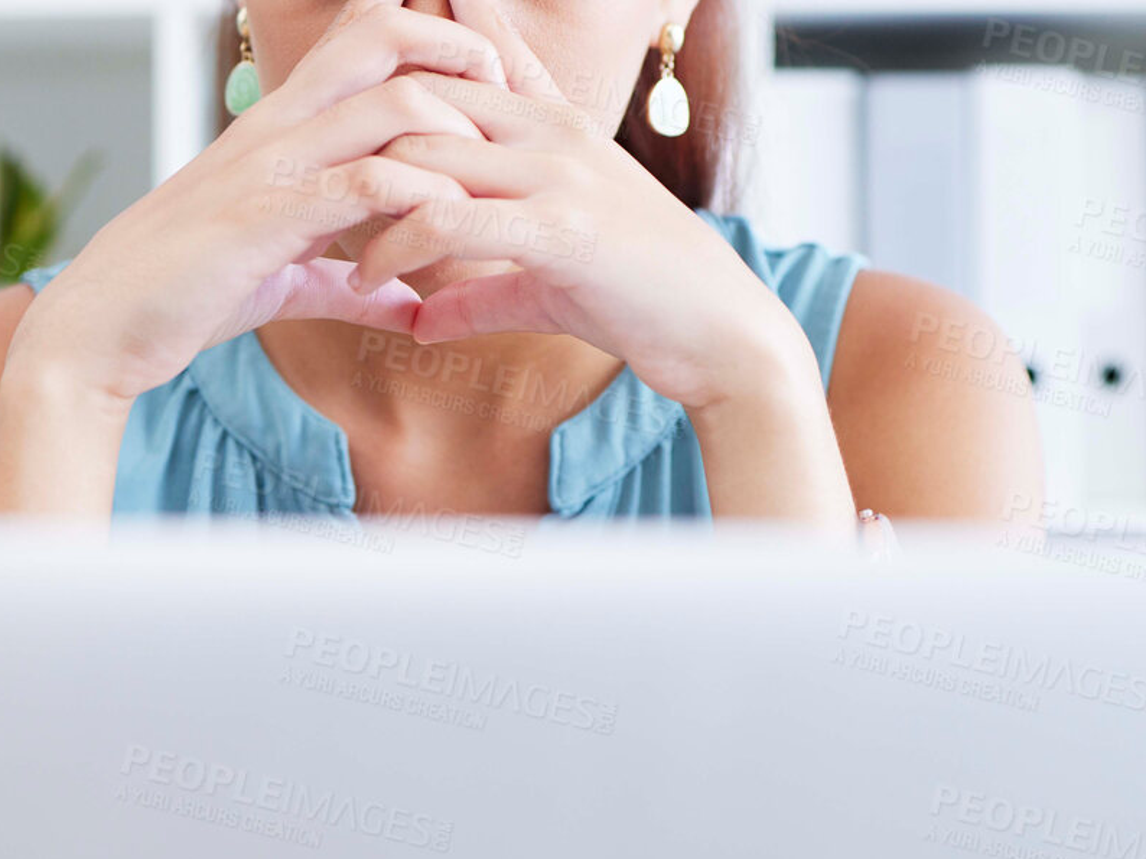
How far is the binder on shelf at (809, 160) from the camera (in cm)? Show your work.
Edge pixels: (804, 69), (801, 241)
Real span ≈ 18.2 cm
Span in the image = √((804 - 801)² + (241 - 69)²) = 172 px
Focal length ≈ 1580 px
Distance from the camera = focal length · real span / span in the image = 1580 · 18.2 / 172 = 167.2 cm
